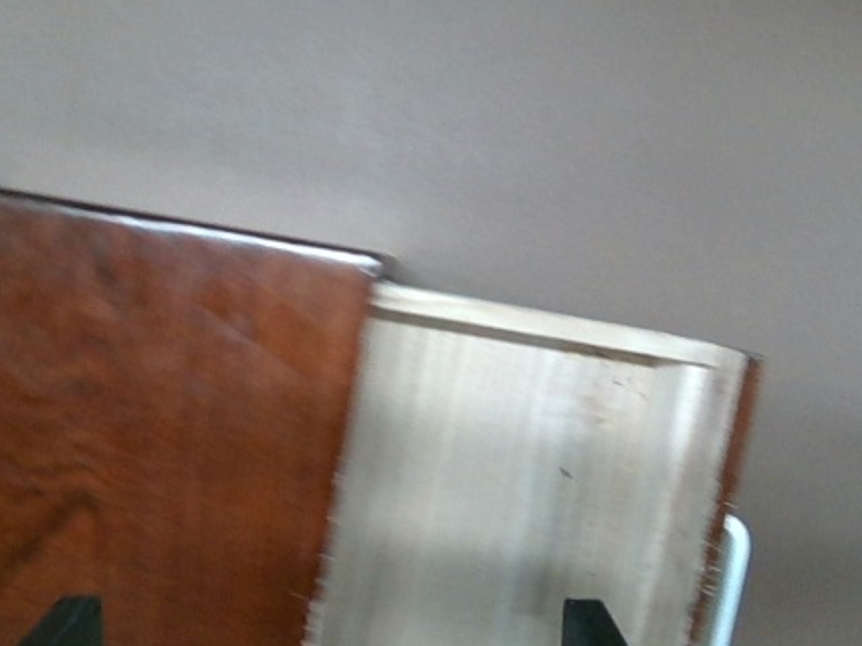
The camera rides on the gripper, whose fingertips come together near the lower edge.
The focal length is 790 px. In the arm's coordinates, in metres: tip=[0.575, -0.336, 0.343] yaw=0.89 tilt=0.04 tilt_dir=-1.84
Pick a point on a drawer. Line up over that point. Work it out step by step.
Drawer: at (517, 497)
Where the gripper would land: (380, 397)
Gap right in the image ≈ 0.069 m
Gap up in the image ≈ -0.055 m
Image right, in the arm's axes = (cos(yaw), sin(yaw)) = (cos(0.89), sin(0.89)) = (0.629, 0.777)
Image up, in the arm's axes = (-sin(yaw), cos(yaw)) = (-0.777, 0.629)
Move = gap right × image right + gap up × image up = 0.069 × (0.629, 0.777) + (-0.055) × (-0.777, 0.629) = (0.086, 0.019) m
Target = tip + move = (0.575, -0.336) + (0.086, 0.019) = (0.661, -0.317) m
Distance to move = √(0.086² + 0.019²) = 0.088 m
Lined up before the move (within 0.02 m)? 0.088 ≥ 0.02, so no
